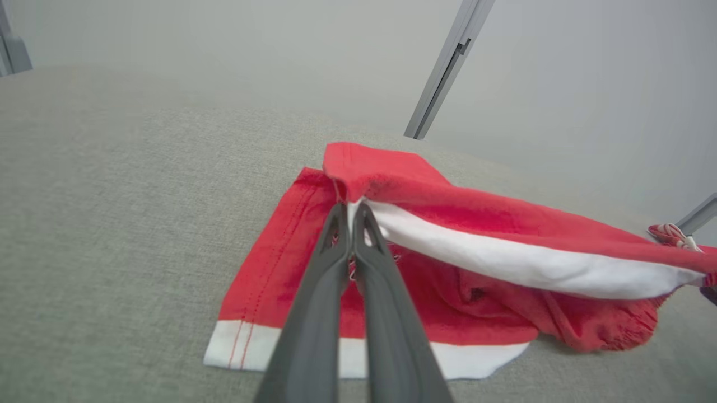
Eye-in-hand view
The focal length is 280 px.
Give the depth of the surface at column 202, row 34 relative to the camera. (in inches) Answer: Approximately 23.9 in.
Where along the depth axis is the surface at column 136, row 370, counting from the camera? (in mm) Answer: It's about 120 mm away.
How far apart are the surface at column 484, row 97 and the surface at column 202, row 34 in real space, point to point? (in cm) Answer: Looks like 69.0 cm.
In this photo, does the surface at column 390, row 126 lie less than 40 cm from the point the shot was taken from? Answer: No
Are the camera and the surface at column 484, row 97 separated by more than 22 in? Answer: Yes
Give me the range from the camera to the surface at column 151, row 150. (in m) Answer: 0.233 m from the camera.
